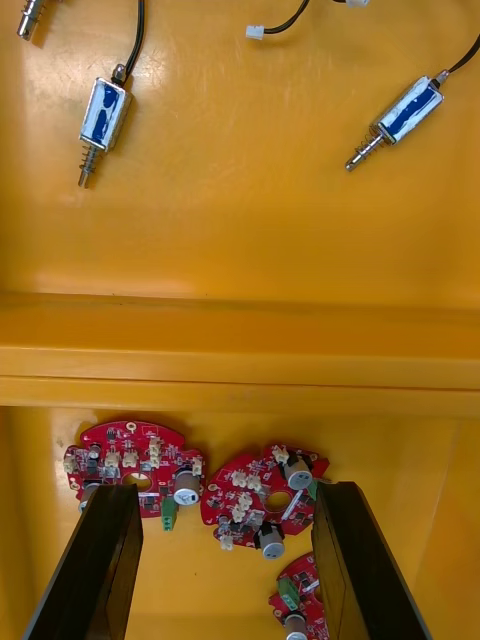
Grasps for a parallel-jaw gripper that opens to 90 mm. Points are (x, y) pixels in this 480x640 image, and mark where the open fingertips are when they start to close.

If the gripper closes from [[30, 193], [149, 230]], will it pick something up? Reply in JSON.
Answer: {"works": false, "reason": "misses"}

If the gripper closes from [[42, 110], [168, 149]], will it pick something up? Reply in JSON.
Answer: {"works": true}

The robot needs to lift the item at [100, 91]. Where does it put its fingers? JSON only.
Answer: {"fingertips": [[67, 121], [135, 155]]}

